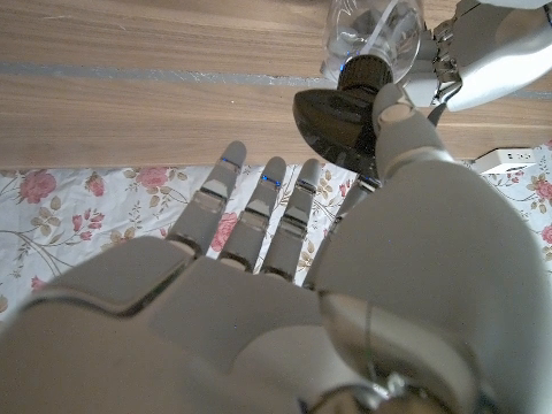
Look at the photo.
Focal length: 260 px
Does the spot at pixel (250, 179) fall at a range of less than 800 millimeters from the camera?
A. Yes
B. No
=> A
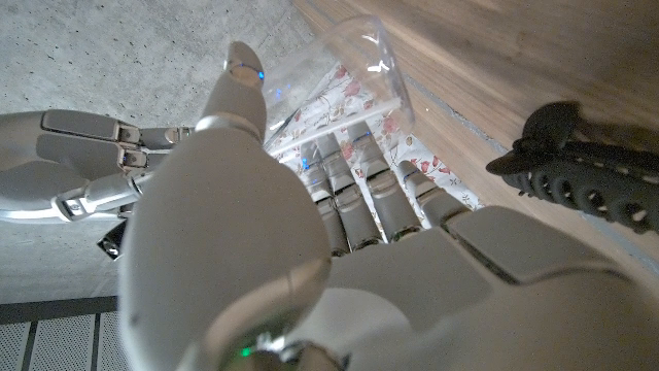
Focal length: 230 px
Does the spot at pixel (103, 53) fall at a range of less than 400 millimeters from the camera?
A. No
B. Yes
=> A
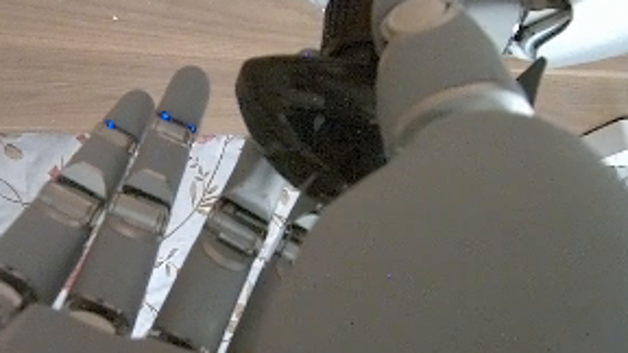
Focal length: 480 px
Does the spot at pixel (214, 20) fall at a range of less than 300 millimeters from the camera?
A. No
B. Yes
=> A
